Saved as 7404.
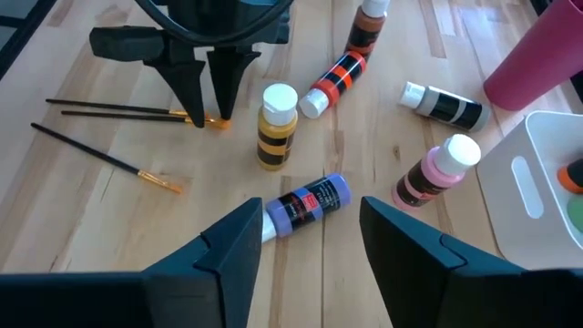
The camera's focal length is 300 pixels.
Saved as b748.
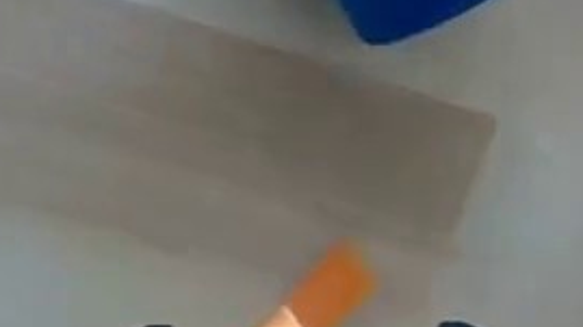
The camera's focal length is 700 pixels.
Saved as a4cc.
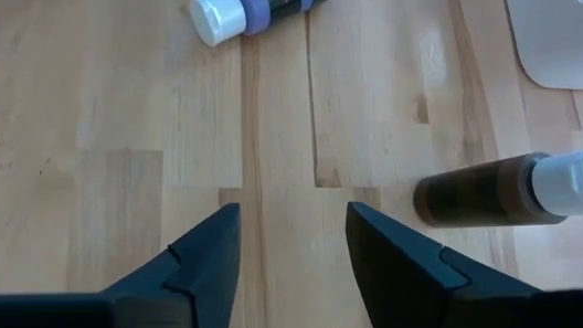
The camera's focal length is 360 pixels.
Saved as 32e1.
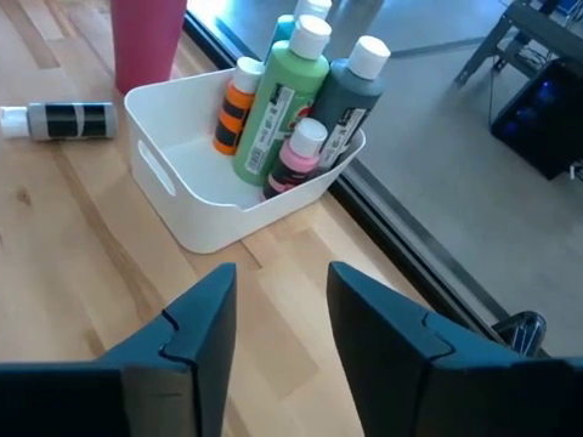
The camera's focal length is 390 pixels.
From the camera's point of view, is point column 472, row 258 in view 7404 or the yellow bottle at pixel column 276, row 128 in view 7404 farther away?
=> yellow bottle at pixel column 276, row 128 in view 7404
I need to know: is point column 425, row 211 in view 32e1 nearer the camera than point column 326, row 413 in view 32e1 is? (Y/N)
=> N
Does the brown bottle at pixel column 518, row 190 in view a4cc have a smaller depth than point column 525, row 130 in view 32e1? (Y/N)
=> Y
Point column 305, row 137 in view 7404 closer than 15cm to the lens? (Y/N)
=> N
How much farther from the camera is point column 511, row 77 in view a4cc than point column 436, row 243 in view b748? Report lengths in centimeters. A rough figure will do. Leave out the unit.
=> 14
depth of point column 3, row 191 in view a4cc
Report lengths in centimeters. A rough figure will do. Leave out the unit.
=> 16
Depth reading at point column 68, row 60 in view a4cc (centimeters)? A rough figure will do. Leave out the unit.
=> 18
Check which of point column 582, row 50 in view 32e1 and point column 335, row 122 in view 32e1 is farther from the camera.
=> point column 582, row 50 in view 32e1
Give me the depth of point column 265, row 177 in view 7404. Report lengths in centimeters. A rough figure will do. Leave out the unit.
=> 30
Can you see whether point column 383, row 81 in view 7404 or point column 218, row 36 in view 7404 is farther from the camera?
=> point column 383, row 81 in view 7404
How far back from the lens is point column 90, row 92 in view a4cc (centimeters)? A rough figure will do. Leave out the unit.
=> 18
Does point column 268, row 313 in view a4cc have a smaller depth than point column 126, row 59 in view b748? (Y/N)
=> N
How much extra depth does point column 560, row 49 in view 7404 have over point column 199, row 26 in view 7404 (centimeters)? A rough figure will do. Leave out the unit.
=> 6
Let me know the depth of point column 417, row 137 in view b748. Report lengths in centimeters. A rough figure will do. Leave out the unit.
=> 14
